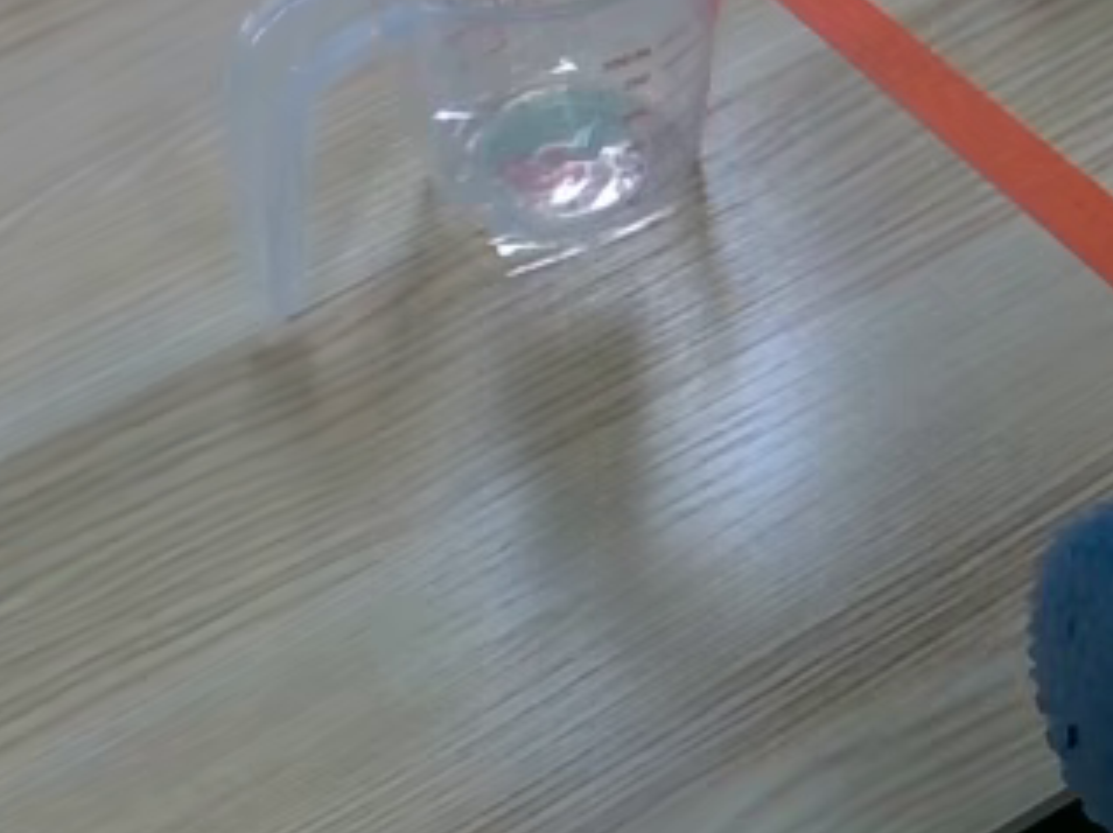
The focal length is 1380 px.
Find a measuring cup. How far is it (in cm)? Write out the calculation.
Location: (547, 29)
Edges: (233, 73), (716, 15)
Size in pixels = √((716 − 233)² + (73 − 15)²) = 486 px
True size ≈ 11.1 cm
Depth = focal length × true size / size in pixels = 1380 × 11.1 / 486 = 31.5 cm
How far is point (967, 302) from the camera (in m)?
0.332
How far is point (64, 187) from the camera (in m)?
0.410
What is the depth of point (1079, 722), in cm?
9.8
